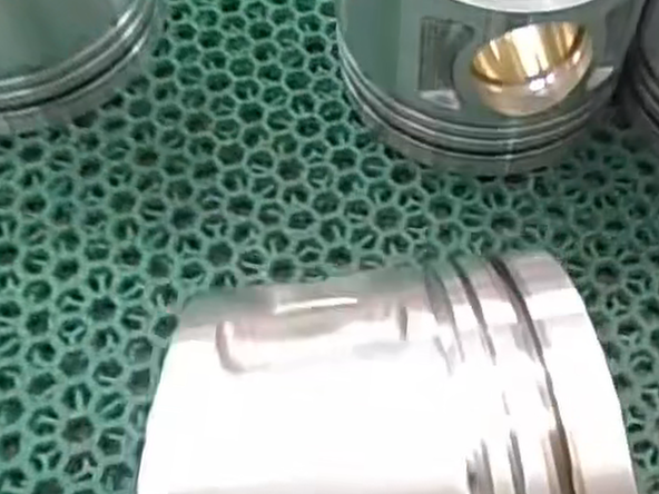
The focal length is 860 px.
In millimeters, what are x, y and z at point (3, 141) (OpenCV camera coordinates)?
(-120, -39, 348)

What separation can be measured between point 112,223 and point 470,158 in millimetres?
134

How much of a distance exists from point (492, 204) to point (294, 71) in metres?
0.10

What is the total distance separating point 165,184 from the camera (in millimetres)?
333

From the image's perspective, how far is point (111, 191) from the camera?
0.33m

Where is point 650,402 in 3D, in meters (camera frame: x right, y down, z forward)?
(0.109, 0.053, 0.278)

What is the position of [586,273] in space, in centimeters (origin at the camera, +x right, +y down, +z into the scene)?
(9.4, 1.0, 30.3)

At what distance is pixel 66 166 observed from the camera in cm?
34.0

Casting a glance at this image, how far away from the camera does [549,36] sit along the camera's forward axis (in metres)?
0.29

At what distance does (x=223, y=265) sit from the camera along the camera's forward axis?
1.027 ft

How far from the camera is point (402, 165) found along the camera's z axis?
331 mm

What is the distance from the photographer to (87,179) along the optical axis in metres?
0.34

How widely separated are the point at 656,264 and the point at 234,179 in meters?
0.16

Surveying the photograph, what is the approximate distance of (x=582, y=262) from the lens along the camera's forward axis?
0.30 m

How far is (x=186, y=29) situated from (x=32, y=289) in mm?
126

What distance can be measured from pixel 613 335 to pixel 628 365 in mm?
12

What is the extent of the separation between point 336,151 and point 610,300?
119mm

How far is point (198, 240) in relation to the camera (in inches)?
12.65
